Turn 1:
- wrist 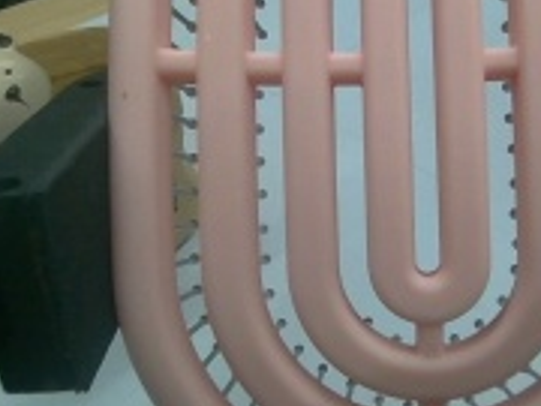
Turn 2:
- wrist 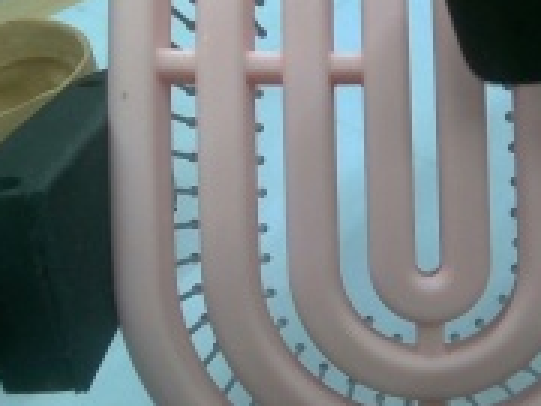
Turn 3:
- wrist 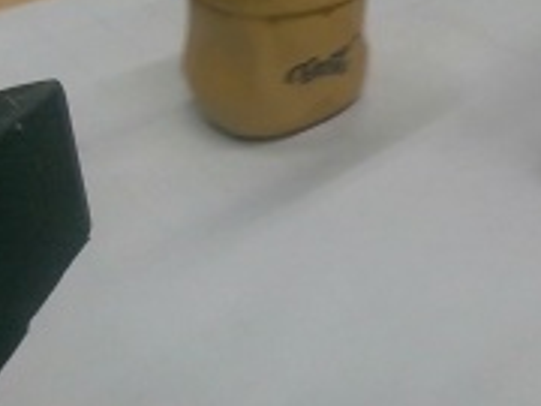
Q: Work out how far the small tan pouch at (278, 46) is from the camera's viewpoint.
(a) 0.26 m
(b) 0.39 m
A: (a)
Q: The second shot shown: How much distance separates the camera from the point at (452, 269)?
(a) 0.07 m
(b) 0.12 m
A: (a)
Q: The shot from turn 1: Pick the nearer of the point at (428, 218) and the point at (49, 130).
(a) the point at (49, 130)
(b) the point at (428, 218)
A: (a)
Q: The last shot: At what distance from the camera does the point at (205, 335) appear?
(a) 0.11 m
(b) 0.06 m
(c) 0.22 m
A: (c)
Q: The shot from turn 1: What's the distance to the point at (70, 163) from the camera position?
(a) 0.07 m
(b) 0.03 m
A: (a)
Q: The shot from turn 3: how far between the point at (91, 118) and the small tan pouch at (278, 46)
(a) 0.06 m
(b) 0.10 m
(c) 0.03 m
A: (b)
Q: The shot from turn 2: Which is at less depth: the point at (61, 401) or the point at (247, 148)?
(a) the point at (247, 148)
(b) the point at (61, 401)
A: (a)
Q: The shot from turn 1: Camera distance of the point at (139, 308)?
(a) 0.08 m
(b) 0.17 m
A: (a)
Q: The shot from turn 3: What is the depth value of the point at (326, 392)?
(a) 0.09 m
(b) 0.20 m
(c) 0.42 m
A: (b)
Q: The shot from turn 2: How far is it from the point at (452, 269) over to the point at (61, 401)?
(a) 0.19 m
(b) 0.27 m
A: (a)
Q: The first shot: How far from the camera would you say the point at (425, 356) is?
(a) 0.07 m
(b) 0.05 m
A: (a)
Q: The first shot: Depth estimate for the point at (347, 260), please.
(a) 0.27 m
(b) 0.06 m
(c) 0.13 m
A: (a)
